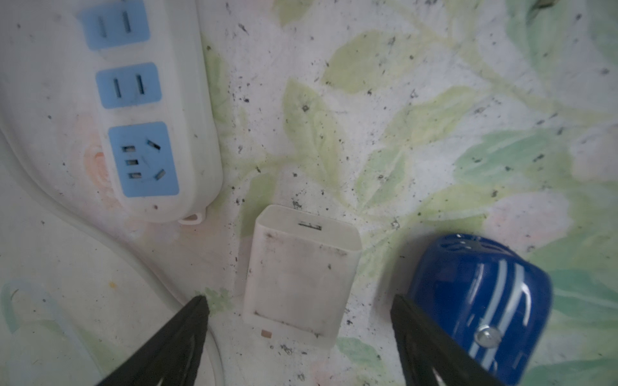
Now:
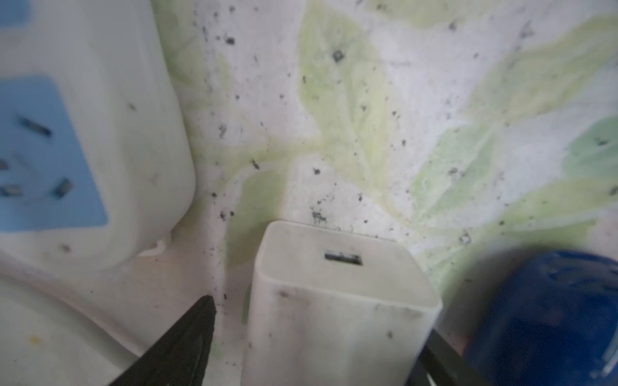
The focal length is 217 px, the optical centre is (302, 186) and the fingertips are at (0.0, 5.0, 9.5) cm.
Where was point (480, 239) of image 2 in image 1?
[406, 225]
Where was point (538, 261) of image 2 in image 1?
[441, 239]
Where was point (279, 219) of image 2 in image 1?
[273, 204]
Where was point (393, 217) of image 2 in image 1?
[345, 207]
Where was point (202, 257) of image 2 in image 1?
[223, 229]
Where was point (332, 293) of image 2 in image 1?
[296, 236]
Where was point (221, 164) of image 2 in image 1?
[238, 168]
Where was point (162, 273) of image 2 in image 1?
[197, 240]
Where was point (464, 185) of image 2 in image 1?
[389, 186]
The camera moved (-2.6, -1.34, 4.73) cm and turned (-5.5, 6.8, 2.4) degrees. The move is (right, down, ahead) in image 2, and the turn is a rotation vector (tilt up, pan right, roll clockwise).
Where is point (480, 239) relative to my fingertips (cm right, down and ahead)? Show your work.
Match in image 1: (406, 225)
Lens distortion: small
Corrected for the turn = (406, 225) rotated by (5.5, -6.8, -2.4) degrees = (376, 199)
Disparity in x = 376 − 480 = -104 px
Pixels from centre = 376 − 302 = 74 px
Depth = (focal length × move right − pixels from centre × move ahead) ÷ disparity = (217 × (-2.6) − 74 × 4.73) ÷ (-104) = (-564.2 − 350.02) ÷ (-104) = -914.22 ÷ (-104) = 8.8 cm
Right of the camera = (x − centre x) × depth ÷ focal length = (480 − 302) × 8.8 ÷ 217 = 7.2 cm
Down from the camera = (y − centre y) × depth ÷ focal length = (239 − 186) × 8.8 ÷ 217 = 2.1 cm
Offset = (right, down, depth) − fingertips = (7.2, 2.1, 8.8) − (0.0, 5.0, 9.5) = (7.2, -2.9, -0.7) cm
Between the fingers? no
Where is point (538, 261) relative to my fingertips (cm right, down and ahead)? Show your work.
Match in image 1: (441, 239)
Lens distortion: small
Corrected for the turn = (441, 239) rotated by (5.5, -6.8, -2.4) degrees = (407, 210)
Disparity in x = 407 − 538 = -131 px
Pixels from centre = 407 − 302 = 105 px
Depth = (focal length × move right − pixels from centre × move ahead) ÷ disparity = (217 × (-2.6) − 105 × 4.73) ÷ (-131) = (-564.2 − 496.65) ÷ (-131) = -1060.85 ÷ (-131) = 8.1 cm
Right of the camera ≈ 8.8 cm
Down from the camera ≈ 2.6 cm
Offset = (right, down, depth) − fingertips = (8.8, 2.6, 8.1) − (0.0, 5.0, 9.5) = (8.8, -2.4, -1.4) cm
Between the fingers? no
